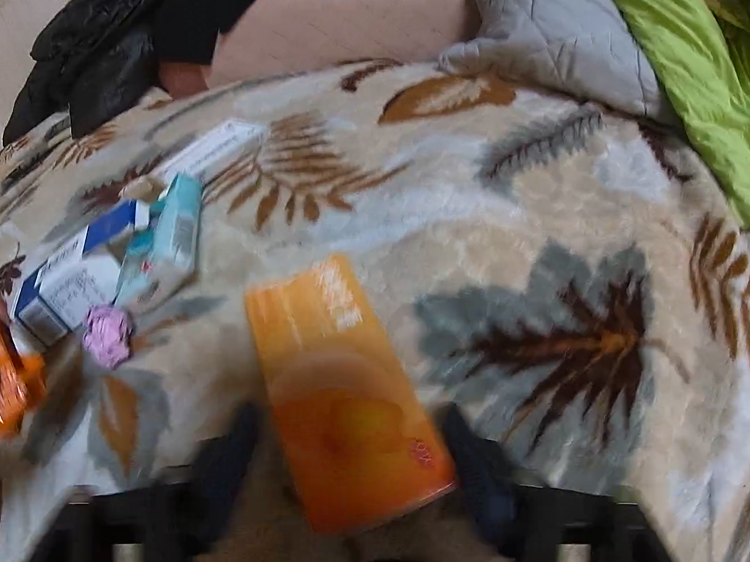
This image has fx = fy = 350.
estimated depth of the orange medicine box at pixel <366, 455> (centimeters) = 9.9
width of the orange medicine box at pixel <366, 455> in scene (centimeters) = 4.5
